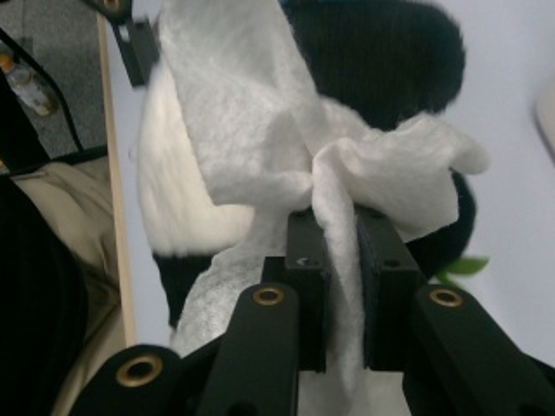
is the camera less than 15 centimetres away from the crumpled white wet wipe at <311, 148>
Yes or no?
yes

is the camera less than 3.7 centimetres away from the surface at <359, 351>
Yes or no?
no

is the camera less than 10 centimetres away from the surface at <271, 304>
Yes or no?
yes

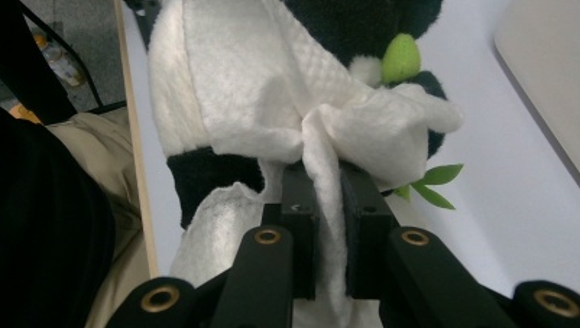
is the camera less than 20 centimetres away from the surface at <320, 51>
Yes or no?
yes

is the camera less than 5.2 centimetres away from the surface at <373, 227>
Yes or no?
no

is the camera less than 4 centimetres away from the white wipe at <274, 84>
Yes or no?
no

